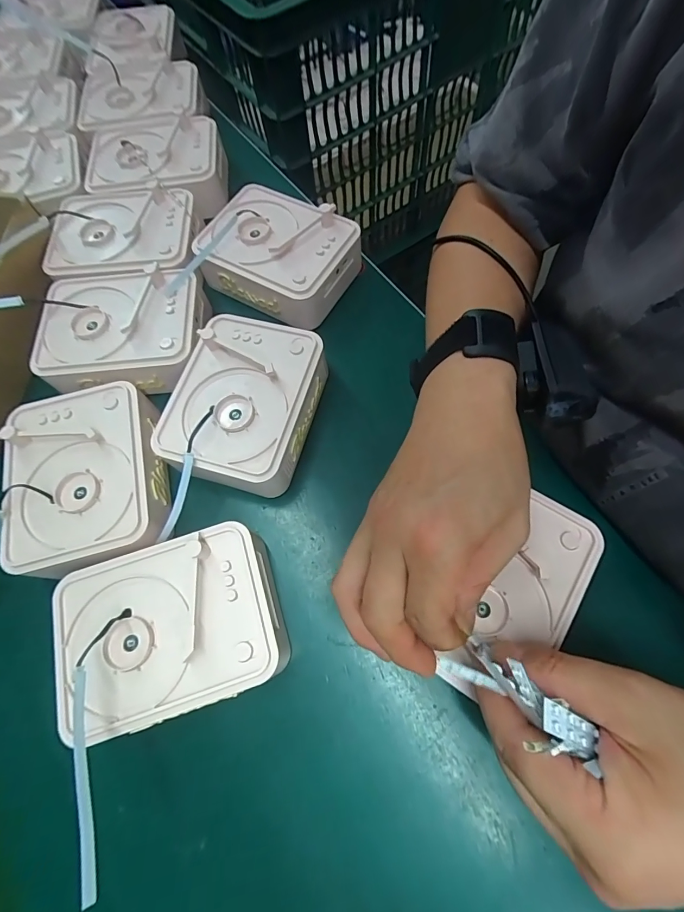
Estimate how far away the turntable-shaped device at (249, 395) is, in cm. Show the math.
Opposite edges: (269, 322), (213, 481)
True size ≈ 13.2 cm
Apparent size = √((269 - 213)² + (481 - 322)²) = 169 px
Focal length ≈ 390 px
Distance = focal length · true size / apparent size = 390 · 13.2 / 169 = 30.5 cm
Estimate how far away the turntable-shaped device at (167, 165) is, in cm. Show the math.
Opposite edges: (85, 170), (228, 170)
True size ≈ 14.5 cm
Apparent size = 228 - 85 = 143 px
Distance = focal length · true size / apparent size = 390 · 14.5 / 143 = 39.5 cm
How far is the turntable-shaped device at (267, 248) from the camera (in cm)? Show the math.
Opposite edges: (212, 220), (349, 287)
True size ≈ 13.5 cm
Apparent size = √((349 - 212)² + (287 - 220)²) = 153 px
Distance = focal length · true size / apparent size = 390 · 13.5 / 153 = 34.4 cm
